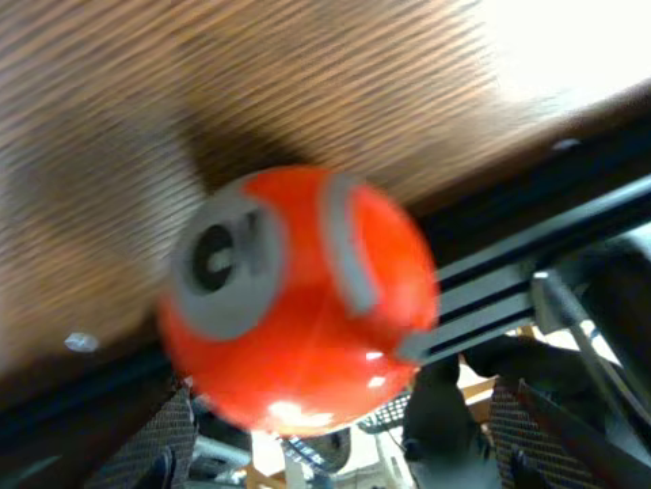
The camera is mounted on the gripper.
Question: What lateral offset separates the orange ball at (x=300, y=294) from the gripper's fingertips? (Unit: centimeters) Leave out the unit. Use signs: + is right.
Answer: -0.7

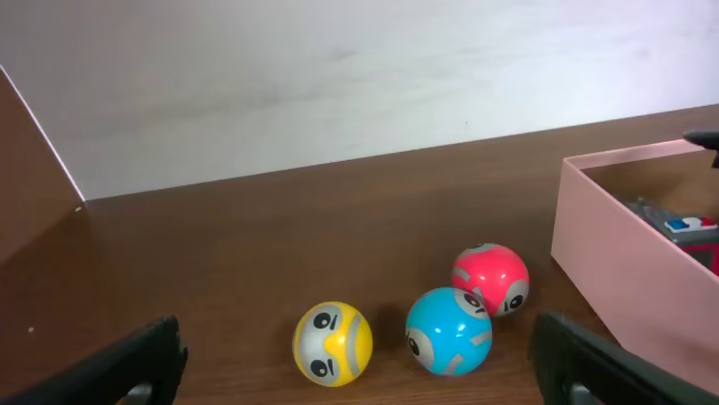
Question: What lateral offset separates the blue ball at (x=447, y=331) from the gripper's fingertips? (Unit: centimeters) Leave out the unit. Count right as positive.
Answer: 5.6

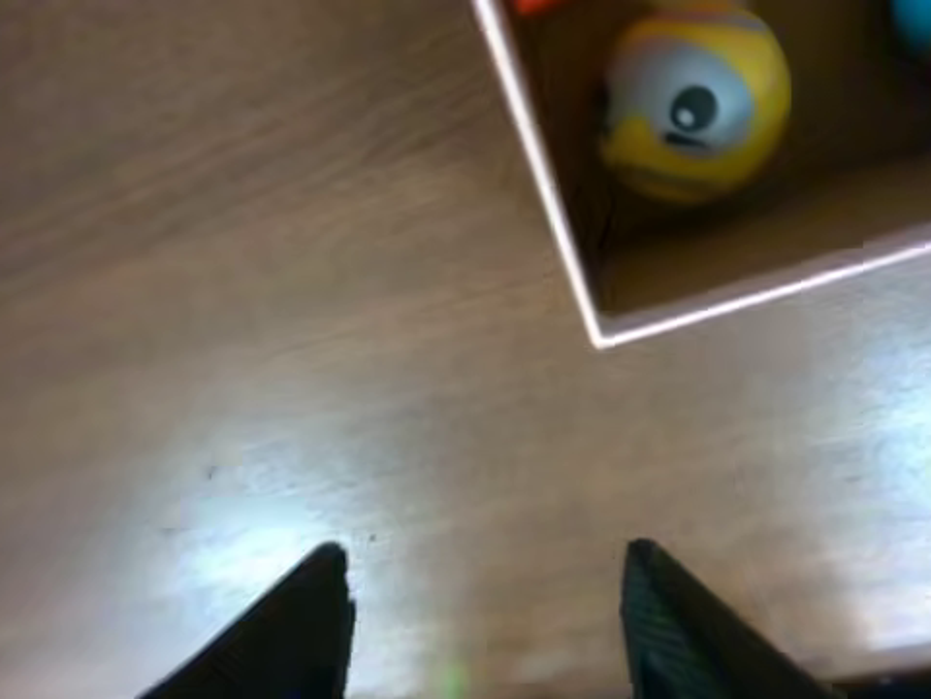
Question: What lateral offset separates the yellow ball at (x=699, y=86) from the gripper's fingertips? (Unit: centimeters) Leave out the unit. Use signs: + is right.
Answer: 5.6

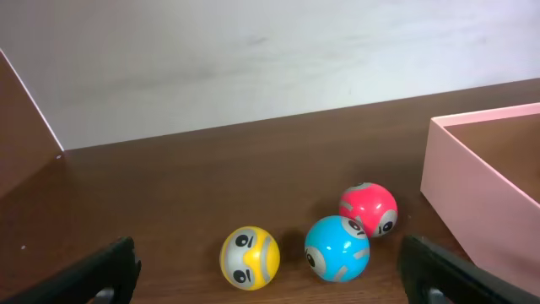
Question: What lateral offset separates the blue ball at (x=336, y=248) from the gripper's fingertips? (Unit: centimeters) Leave out the unit. Use signs: + is right.
Answer: 5.6

